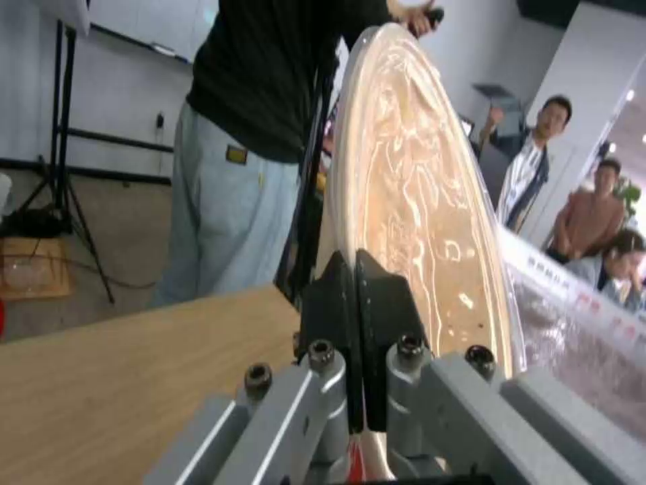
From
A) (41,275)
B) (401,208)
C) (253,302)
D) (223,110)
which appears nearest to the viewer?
(401,208)

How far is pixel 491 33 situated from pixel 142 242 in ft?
15.859

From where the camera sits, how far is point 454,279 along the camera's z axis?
22.1 cm

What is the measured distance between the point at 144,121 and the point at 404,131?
2.499m

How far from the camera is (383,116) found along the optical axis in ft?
0.649

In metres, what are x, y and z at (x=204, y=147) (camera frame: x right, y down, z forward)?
(-0.286, -0.179, 0.797)

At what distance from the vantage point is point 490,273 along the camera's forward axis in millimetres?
224

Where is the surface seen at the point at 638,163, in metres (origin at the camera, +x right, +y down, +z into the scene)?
(4.274, -0.834, 4.353)

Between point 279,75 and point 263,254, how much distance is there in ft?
1.160

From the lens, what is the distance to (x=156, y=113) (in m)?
2.289

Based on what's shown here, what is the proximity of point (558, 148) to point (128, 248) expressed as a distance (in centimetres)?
518.8

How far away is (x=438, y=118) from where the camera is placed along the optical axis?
0.223 m

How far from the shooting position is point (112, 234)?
1.893 metres

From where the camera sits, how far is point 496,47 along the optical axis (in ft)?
15.512

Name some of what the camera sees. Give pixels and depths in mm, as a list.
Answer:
- beige bowl (431, 203): 221 mm

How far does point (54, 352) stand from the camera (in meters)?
0.408

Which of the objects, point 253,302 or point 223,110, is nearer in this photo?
point 253,302

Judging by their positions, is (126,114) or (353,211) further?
(126,114)
